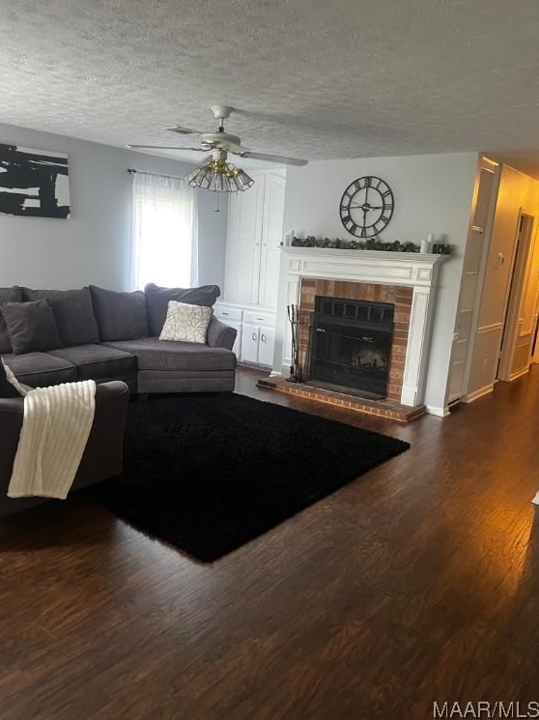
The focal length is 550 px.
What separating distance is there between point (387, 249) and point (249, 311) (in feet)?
7.27

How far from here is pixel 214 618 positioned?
88.3 inches

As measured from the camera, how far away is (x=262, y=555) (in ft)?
8.96

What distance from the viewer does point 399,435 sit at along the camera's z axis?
4677 millimetres

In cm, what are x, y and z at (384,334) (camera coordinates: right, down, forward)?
(117, -25, 556)

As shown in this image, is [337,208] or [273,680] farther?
[337,208]

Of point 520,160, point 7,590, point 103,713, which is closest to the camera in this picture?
point 103,713

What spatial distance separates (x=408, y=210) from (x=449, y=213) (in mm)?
411

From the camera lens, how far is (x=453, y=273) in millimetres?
5150

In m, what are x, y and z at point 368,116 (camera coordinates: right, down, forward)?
(0.68, -1.68, 3.80)

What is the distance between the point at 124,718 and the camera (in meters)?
1.73

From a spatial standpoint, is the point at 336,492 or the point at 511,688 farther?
the point at 336,492

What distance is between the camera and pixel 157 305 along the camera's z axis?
5928 mm

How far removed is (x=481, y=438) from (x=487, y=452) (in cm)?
36

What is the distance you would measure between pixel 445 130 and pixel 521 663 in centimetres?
351

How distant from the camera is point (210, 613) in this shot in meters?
2.27

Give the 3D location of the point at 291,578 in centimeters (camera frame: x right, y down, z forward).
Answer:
(10, 102, 256)

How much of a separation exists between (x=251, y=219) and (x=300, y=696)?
591cm

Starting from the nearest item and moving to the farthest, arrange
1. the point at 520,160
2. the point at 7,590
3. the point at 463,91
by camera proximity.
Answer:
1. the point at 7,590
2. the point at 463,91
3. the point at 520,160

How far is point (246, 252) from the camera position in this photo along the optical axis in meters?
7.11

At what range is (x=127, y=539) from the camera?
278 centimetres

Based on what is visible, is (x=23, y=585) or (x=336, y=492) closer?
(x=23, y=585)

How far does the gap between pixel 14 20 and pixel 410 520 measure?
10.6ft
